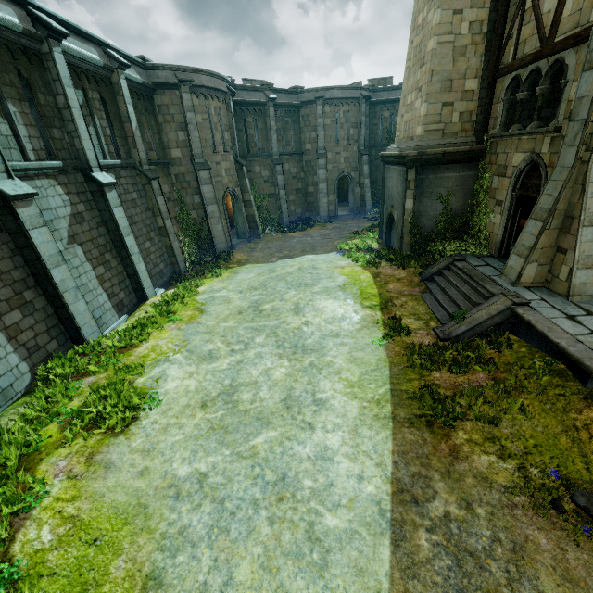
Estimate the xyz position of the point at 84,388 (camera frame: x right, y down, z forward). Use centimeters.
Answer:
(-549, 239, 768)

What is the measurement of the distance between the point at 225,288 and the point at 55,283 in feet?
19.6

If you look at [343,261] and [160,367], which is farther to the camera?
[343,261]

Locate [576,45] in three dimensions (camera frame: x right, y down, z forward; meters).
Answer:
(7.42, -6.64, 7.85)

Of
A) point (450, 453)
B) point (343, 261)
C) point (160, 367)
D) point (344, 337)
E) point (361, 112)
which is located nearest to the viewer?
point (450, 453)

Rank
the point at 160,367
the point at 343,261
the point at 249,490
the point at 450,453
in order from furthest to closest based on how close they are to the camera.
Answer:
the point at 343,261 > the point at 160,367 > the point at 450,453 > the point at 249,490

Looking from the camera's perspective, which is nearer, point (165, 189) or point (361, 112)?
point (165, 189)

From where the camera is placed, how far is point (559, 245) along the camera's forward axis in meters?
8.55

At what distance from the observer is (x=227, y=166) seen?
19891 millimetres

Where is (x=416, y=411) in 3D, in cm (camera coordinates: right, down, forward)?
(270, 259, 666)

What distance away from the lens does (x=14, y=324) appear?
309 inches

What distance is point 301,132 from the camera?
2561 centimetres

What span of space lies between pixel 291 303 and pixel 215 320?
2853 millimetres

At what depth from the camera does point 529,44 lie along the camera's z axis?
9539 millimetres

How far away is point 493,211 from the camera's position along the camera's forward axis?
39.0 feet

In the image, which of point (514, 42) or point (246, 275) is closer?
point (514, 42)

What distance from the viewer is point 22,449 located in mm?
5824

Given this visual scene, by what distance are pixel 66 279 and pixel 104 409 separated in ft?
15.0

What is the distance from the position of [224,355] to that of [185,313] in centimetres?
323

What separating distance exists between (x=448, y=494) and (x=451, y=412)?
1.74m

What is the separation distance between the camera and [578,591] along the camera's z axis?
396cm

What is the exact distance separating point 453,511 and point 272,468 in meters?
3.17

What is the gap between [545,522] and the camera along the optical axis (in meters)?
4.67
